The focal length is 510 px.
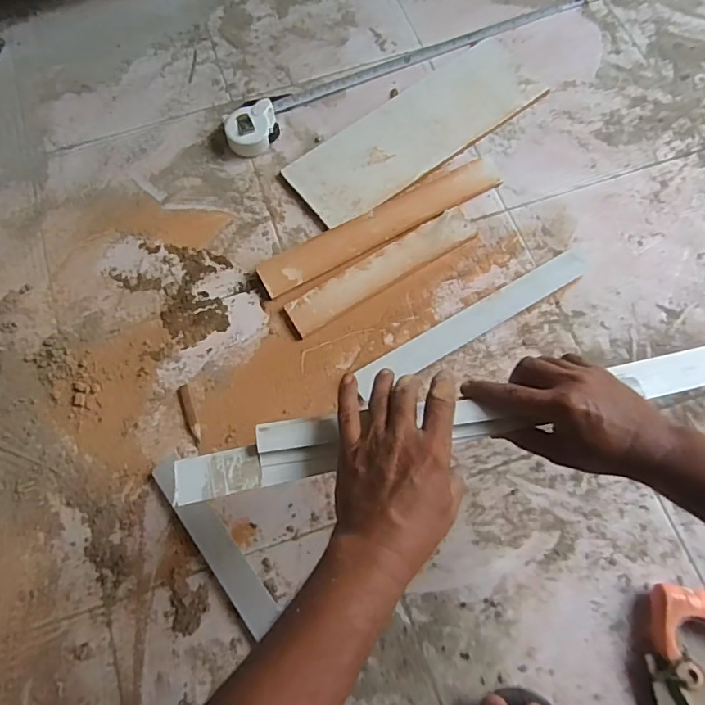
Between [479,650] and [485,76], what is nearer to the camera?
[479,650]

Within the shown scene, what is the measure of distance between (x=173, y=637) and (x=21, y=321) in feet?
1.391

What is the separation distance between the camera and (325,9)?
2.607 ft

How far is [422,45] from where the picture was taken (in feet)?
2.552

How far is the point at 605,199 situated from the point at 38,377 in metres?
0.771

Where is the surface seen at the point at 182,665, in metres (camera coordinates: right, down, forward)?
(-0.176, 0.320, 0.521)

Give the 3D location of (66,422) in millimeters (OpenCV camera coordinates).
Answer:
(-341, 83, 587)

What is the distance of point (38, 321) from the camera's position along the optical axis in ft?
2.055

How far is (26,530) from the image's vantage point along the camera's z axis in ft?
1.815

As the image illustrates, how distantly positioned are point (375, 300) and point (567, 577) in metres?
0.372

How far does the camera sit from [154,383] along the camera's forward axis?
0.606m

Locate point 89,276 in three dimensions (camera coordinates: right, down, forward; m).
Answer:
(-0.347, -0.102, 0.647)

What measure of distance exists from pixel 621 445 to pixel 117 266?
1.967ft

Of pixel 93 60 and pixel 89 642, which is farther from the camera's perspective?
pixel 93 60

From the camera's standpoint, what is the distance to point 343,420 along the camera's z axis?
0.397 meters

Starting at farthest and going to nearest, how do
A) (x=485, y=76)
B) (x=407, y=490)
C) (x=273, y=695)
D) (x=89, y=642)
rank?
(x=485, y=76)
(x=89, y=642)
(x=407, y=490)
(x=273, y=695)

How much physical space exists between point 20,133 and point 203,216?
31.0 cm

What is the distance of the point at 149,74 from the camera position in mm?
748

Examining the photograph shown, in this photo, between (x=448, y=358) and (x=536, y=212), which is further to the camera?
(x=536, y=212)

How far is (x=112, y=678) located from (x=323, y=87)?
2.579 ft

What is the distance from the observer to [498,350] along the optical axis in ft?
2.088

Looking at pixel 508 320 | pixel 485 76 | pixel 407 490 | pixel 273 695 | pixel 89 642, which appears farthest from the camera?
pixel 485 76

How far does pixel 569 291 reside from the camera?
26.27 inches
